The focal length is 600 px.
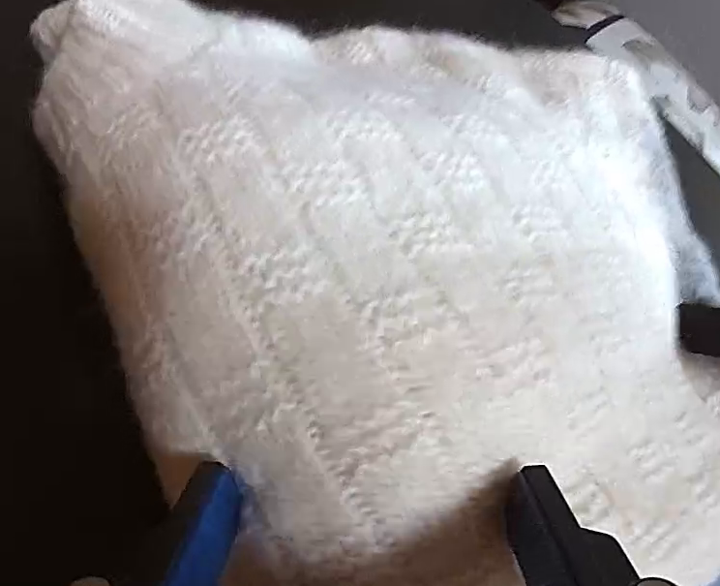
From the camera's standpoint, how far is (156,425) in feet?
0.458

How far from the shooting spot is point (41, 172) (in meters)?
0.213

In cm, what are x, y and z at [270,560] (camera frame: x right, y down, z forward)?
(-2.0, 5.9, 12.3)

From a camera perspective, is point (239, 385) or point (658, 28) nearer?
point (239, 385)

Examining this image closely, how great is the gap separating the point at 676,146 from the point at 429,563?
437mm

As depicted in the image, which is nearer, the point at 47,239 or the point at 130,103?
the point at 130,103

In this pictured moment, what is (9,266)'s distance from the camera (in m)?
0.188

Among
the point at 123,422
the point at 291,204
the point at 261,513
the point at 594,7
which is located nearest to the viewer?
the point at 261,513

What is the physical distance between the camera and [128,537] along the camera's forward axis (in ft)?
0.521

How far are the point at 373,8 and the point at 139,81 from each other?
9.92 inches

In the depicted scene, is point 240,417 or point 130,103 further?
point 130,103

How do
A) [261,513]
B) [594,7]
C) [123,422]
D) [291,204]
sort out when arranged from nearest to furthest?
[261,513] < [291,204] < [123,422] < [594,7]

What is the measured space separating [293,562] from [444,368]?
0.057m

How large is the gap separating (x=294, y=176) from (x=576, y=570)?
0.375ft

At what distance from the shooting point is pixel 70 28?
0.175m

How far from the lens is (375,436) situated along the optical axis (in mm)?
130

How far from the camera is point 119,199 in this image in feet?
0.498

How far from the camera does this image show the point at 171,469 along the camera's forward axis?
5.34 inches

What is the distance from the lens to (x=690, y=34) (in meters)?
0.779

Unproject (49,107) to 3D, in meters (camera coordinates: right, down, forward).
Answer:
(-0.102, -0.062, 0.171)

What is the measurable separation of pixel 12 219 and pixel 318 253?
0.438ft

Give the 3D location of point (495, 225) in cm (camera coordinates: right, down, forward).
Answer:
(3.9, -2.0, 17.0)

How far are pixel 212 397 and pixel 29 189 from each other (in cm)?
13.7
